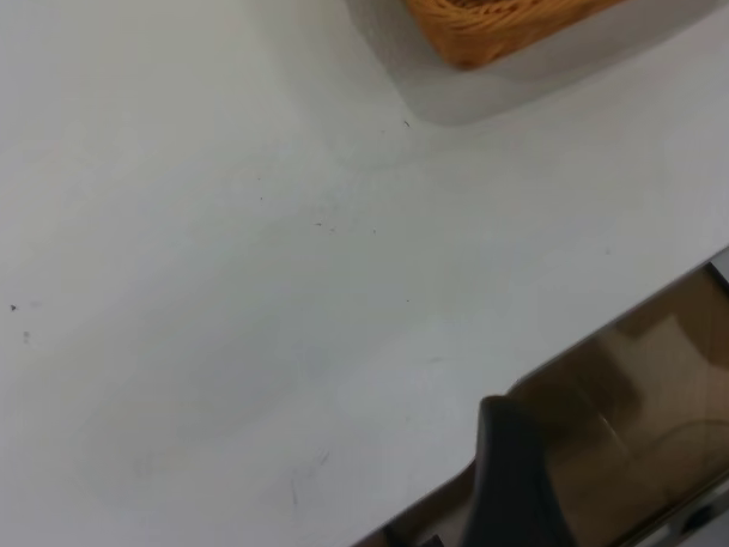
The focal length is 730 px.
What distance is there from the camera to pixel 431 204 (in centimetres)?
46.3

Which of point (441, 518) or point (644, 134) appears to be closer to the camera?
point (644, 134)

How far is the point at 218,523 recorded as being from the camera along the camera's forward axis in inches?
15.61

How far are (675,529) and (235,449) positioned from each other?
25.29 inches

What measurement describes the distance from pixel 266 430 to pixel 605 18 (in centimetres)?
35.8

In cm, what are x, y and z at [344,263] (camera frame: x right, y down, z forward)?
(-1.3, -0.6, 45.0)

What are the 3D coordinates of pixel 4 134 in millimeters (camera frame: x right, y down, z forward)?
(-240, -93, 500)

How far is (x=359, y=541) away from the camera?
0.390 metres

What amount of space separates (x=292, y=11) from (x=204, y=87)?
0.282ft

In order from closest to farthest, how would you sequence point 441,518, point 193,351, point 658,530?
point 193,351, point 658,530, point 441,518

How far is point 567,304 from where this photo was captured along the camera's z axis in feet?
1.422

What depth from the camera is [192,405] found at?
422mm

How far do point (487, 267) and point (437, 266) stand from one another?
0.100 feet

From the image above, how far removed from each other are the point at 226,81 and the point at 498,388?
27.6 centimetres

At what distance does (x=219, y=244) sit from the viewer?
18.12 inches

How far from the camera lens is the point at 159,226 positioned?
46.7 centimetres

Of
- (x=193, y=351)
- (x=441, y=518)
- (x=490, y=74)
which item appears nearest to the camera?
(x=193, y=351)

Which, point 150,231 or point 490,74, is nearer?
point 150,231

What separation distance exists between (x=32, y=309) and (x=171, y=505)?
0.492ft

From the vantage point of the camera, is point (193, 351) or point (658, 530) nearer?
point (193, 351)

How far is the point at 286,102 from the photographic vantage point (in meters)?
0.498

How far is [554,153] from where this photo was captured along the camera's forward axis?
1.550ft

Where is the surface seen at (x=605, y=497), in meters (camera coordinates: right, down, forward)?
(0.408, 0.381, 1.244)
